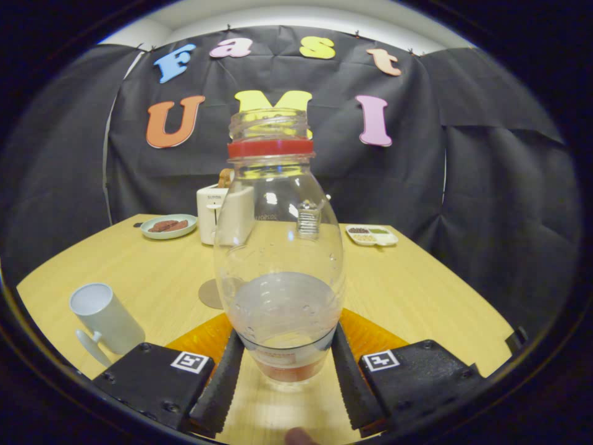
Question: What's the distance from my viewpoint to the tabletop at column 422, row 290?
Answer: 0.329 metres

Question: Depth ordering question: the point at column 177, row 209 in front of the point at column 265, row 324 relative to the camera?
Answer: no

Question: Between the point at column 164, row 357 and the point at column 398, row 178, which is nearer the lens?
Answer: the point at column 164, row 357

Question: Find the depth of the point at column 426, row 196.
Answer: 0.829 metres

